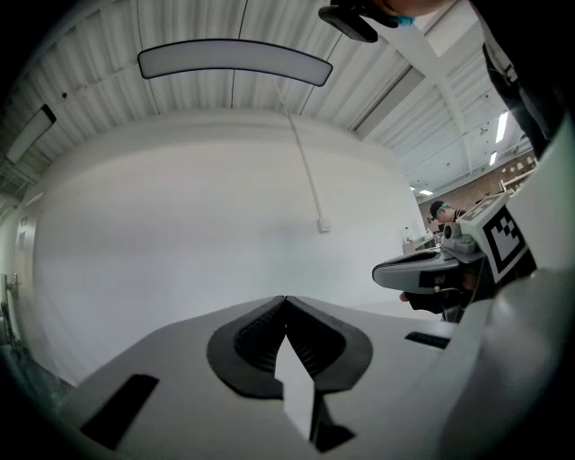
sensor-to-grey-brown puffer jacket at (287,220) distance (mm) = not found
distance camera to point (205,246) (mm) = 663
